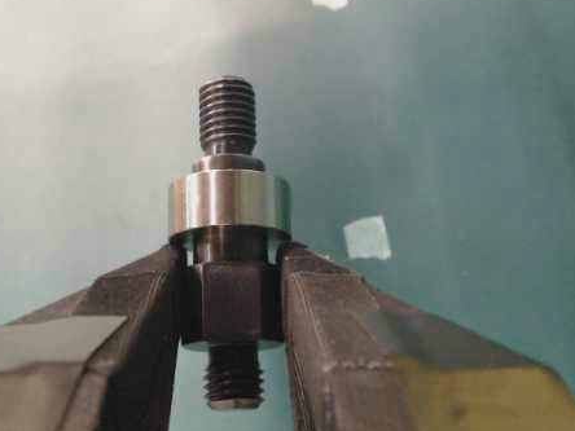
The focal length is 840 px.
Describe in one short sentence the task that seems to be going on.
A gripper seems to be picking up or holding a threaded metal part.
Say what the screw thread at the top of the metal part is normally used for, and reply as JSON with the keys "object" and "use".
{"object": "screw thread", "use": "fastening to a matching nut or threaded hole"}
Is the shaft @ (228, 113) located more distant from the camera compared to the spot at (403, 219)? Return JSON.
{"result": false}
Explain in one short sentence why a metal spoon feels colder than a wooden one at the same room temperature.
Metal conducts heat away from your hand faster than wood does.
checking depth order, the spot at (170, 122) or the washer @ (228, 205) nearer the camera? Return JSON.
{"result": "washer @ (228, 205)"}
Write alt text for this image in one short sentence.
Two dark gripper fingers on either side of a dark threaded part with a shiny silver ring, above a blue-green surface.
